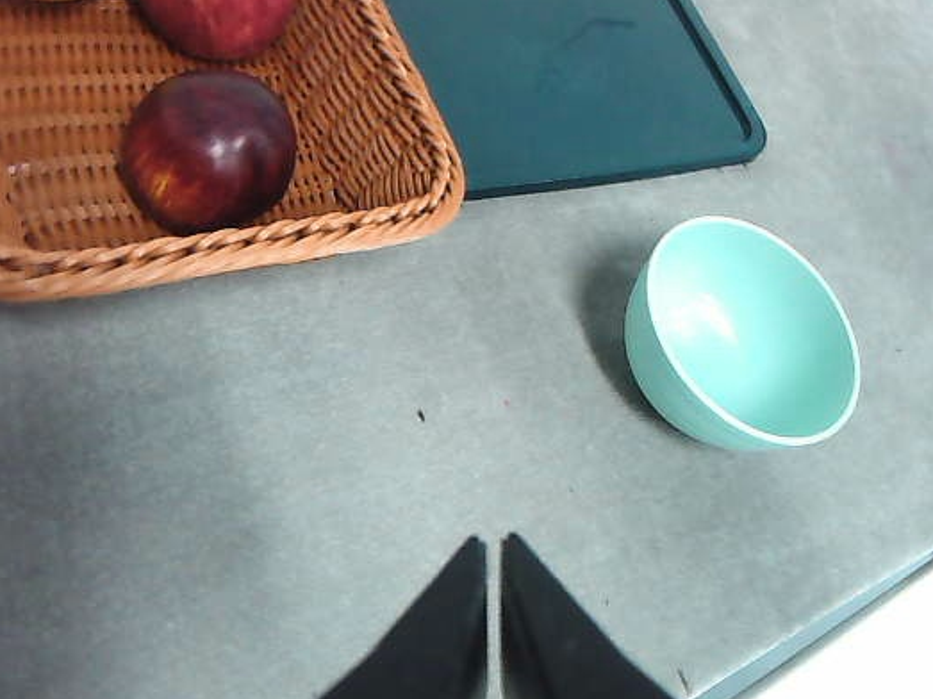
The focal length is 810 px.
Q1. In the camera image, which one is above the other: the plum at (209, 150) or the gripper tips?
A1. In the camera image, the plum at (209, 150) is above the gripper tips.

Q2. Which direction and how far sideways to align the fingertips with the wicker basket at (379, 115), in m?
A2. It comes to 0.052 m left.

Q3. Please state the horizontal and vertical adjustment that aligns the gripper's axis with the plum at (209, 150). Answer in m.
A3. It's 0.104 m left and 0.041 m up.

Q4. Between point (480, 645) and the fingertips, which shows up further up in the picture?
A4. The fingertips are further up in the picture.

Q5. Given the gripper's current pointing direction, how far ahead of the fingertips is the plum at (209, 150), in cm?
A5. Around 19.6 cm forward.

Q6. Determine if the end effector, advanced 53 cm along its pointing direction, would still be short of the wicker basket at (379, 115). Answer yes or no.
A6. No

